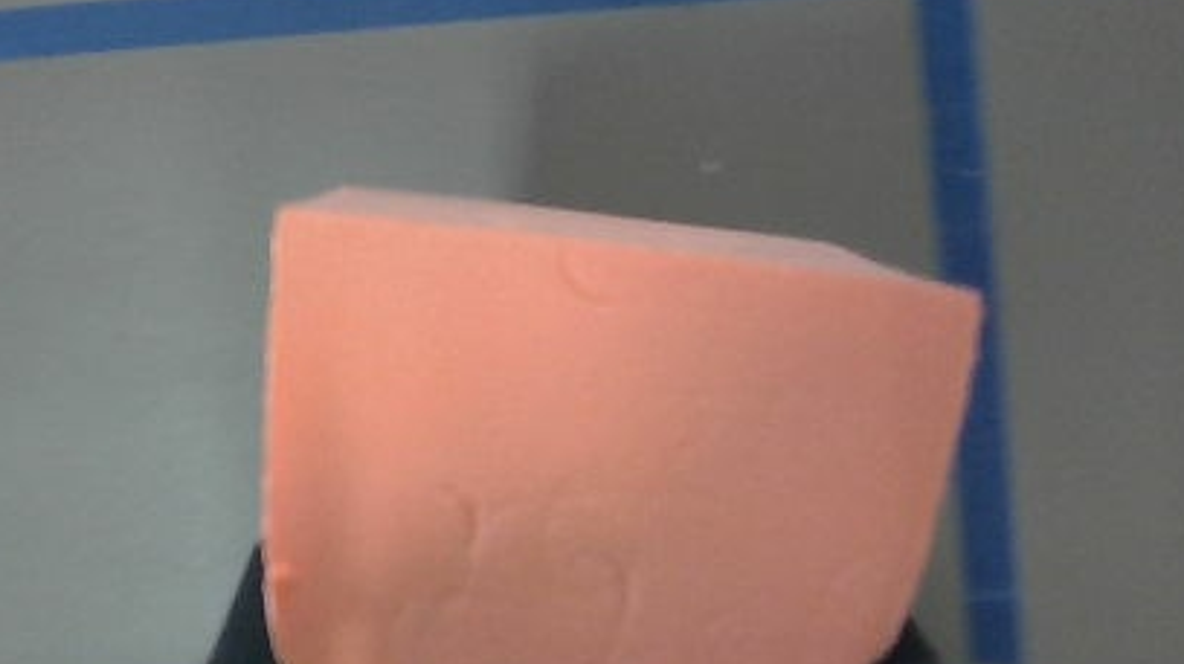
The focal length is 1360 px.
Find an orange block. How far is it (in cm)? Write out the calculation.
Location: (605, 474)
Endpoints: (265, 511), (912, 595)
Span in pixels = sqrt((912 - 265)^2 + (595 - 511)^2) = 652 px
Actual span ≈ 6.4 cm
Distance from the camera = focal length * actual span / span in pixels = 1360 * 6.4 / 652 = 13.3 cm
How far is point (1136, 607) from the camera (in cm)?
25.8
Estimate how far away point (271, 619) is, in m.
0.131
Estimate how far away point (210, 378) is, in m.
0.280
